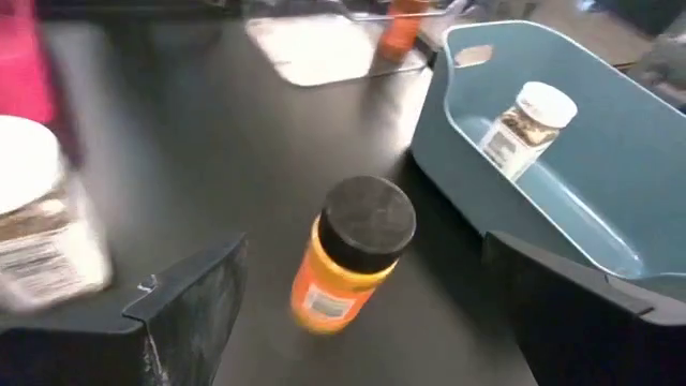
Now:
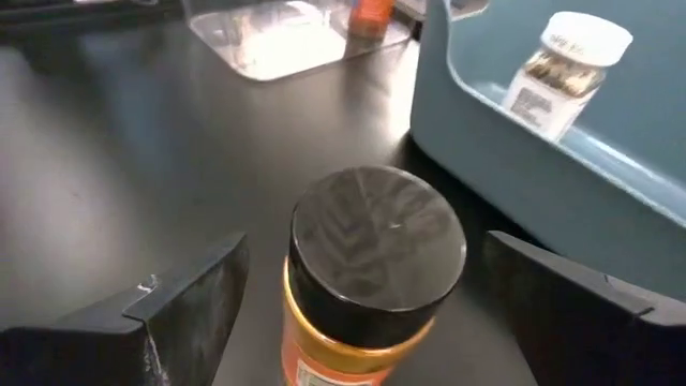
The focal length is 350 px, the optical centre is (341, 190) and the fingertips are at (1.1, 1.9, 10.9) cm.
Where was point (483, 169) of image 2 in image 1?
[459, 188]
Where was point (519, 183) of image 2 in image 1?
[482, 204]
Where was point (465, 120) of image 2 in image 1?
[451, 150]
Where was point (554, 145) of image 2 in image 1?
[511, 183]
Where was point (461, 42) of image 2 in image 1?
[461, 83]
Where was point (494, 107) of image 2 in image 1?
[472, 145]
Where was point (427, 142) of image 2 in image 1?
[422, 158]
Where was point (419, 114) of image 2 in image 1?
[419, 138]
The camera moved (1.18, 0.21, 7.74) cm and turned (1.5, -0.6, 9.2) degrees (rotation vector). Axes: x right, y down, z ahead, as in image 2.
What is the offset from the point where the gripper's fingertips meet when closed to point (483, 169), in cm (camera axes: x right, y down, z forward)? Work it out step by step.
In image 1: (459, 188)
Lens distortion: small, but there's too little parallax to triangulate reliably
Depth by eye ≈ 22.8 cm
Right of the camera ≈ 9.4 cm
Down from the camera ≈ -1.4 cm
Offset = (right, down, depth) - fingertips = (9.4, -1.4, 22.8) - (1.1, 1.9, 10.9) = (8.3, -3.3, 11.9) cm
Between the fingers? no
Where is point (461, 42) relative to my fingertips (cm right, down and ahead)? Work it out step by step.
In image 1: (461, 83)
Lens distortion: small
With the camera's turn undone = (461, 83) rotated by (-1.5, 0.6, -9.2) degrees = (446, 75)
Parallax in y = 75 - 42 = 33 px
Pixels from centre = 75 - 190 = -115 px
Depth = (focal length * move down - pixels from centre * move ahead) / parallax = (350 * 0.21 - (-115) * 7.74) / 33 = (73.5 - (-890.1)) / 33 = 963.6 / 33 = 29.2 cm
Right of the camera ≈ 10.1 cm
Down from the camera ≈ -12.5 cm
Offset = (right, down, depth) - fingertips = (10.1, -12.5, 29.2) - (1.1, 1.9, 10.9) = (9.0, -14.4, 18.3) cm
Between the fingers? no
